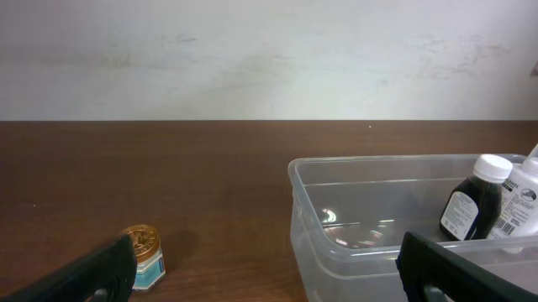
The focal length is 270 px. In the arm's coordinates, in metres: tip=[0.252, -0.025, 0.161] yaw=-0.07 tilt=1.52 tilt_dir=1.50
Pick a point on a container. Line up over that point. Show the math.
Container: at (368, 198)
Spot straight below the gripper: below the picture
Gap right in the picture: about 0.131 m
Gap up in the picture: about 0.197 m
Picture right, in the arm's axes = (cos(yaw), sin(yaw)) = (cos(-0.07), sin(-0.07)) = (0.998, -0.070)
Picture up, in the arm's axes = (-sin(yaw), cos(yaw)) = (0.070, 0.998)
Move = gap right * picture right + gap up * picture up = 0.131 * (0.998, -0.070) + 0.197 * (0.070, 0.998) = (0.145, 0.187) m
Target = tip + move = (0.252, -0.025) + (0.145, 0.187) = (0.397, 0.162) m
Length of the move = sqrt(0.145^2 + 0.187^2) = 0.237 m
Lined up to begin with (within 0.02 m)? 0.237 >= 0.02, so no
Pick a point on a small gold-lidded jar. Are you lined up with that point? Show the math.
Small gold-lidded jar: at (143, 233)
Spot straight below the gripper: below the picture
Gap right in the picture: about -0.106 m
Gap up in the picture: about 0.114 m
Picture right, in the arm's axes = (cos(yaw), sin(yaw)) = (cos(-0.07), sin(-0.07)) = (0.998, -0.070)
Picture up, in the arm's axes = (-sin(yaw), cos(yaw)) = (0.070, 0.998)
Move = gap right * picture right + gap up * picture up = -0.106 * (0.998, -0.070) + 0.114 * (0.070, 0.998) = (-0.098, 0.121) m
Target = tip + move = (0.252, -0.025) + (-0.098, 0.121) = (0.154, 0.096) m
Length of the move = sqrt((-0.098)^2 + 0.121^2) = 0.156 m
Lined up (within 0.02 m)? 0.156 >= 0.02, so no
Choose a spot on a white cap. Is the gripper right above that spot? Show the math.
White cap: at (493, 166)
Spot straight below the gripper: below the picture
Gap right in the picture: about 0.242 m
Gap up in the picture: about 0.175 m
Picture right, in the arm's axes = (cos(yaw), sin(yaw)) = (cos(-0.07), sin(-0.07)) = (0.998, -0.070)
Picture up, in the arm's axes = (-sin(yaw), cos(yaw)) = (0.070, 0.998)
Move = gap right * picture right + gap up * picture up = 0.242 * (0.998, -0.070) + 0.175 * (0.070, 0.998) = (0.254, 0.158) m
Target = tip + move = (0.252, -0.025) + (0.254, 0.158) = (0.506, 0.133) m
Length of the move = sqrt(0.254^2 + 0.158^2) = 0.299 m
Lined up (within 0.02 m)? 0.299 >= 0.02, so no
